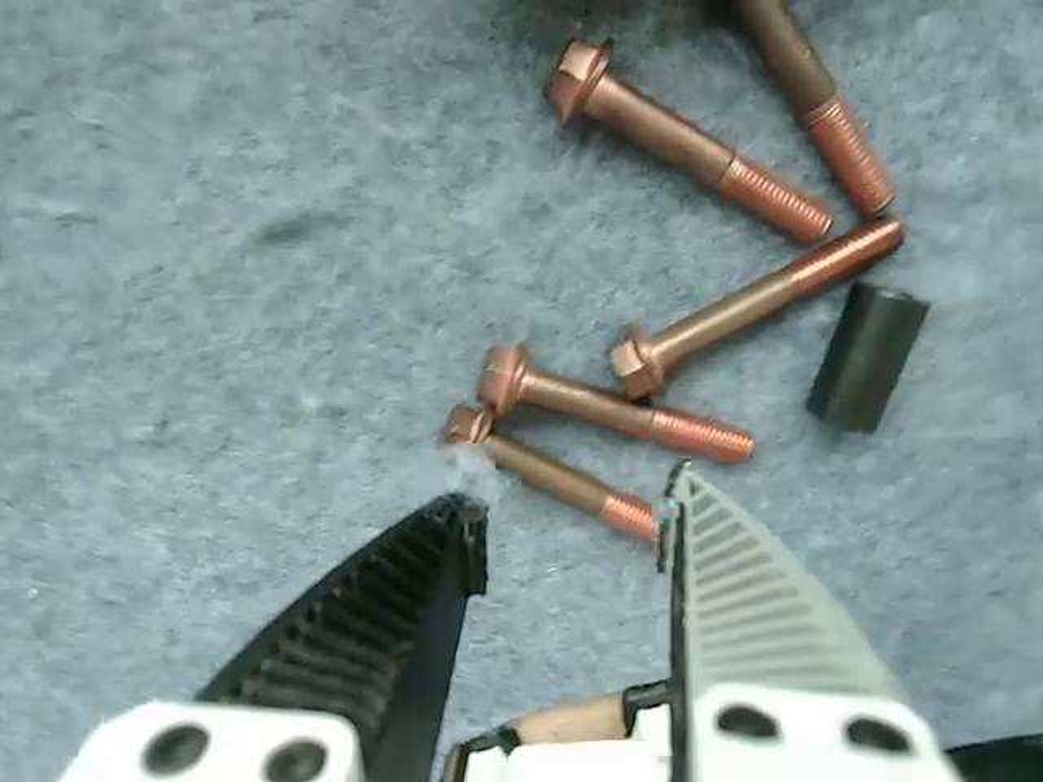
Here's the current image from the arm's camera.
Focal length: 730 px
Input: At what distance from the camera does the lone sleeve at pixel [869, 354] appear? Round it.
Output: ~18 cm
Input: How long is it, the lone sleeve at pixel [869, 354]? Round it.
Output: ~3 cm
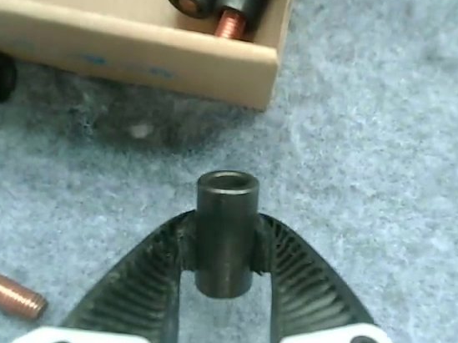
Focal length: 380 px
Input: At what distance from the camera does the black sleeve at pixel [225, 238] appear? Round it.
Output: ~11 cm
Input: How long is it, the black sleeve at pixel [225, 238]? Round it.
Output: ~4 cm
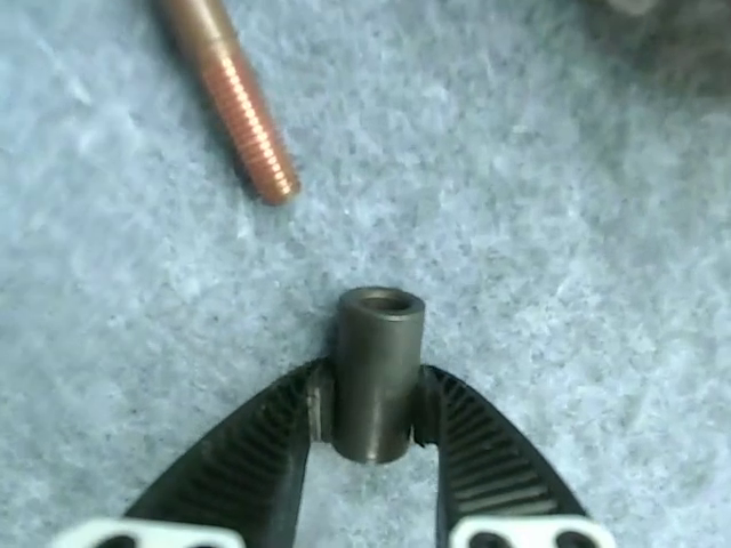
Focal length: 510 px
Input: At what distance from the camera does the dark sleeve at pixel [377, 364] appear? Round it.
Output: ~10 cm
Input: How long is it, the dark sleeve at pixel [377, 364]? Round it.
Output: ~4 cm
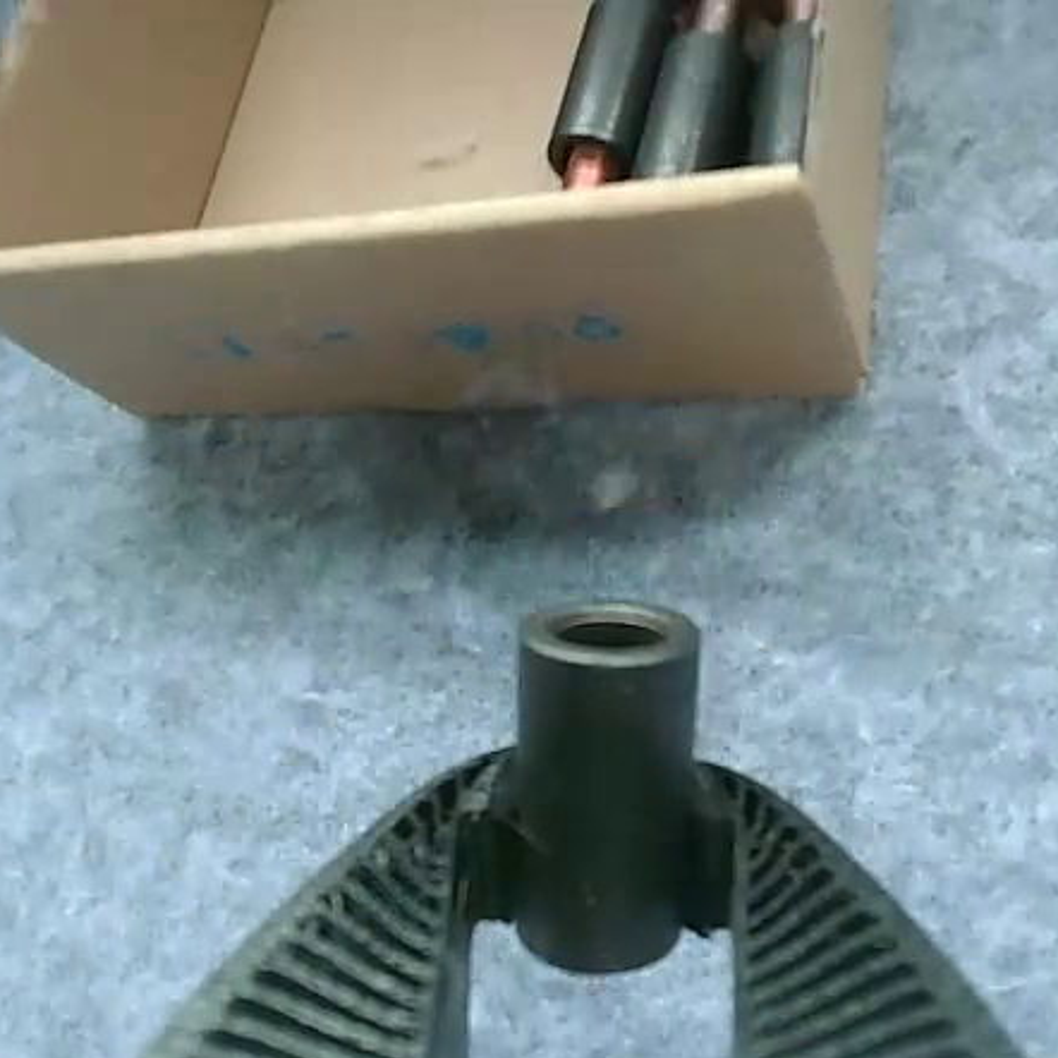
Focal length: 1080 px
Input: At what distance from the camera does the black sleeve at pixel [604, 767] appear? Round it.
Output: ~10 cm
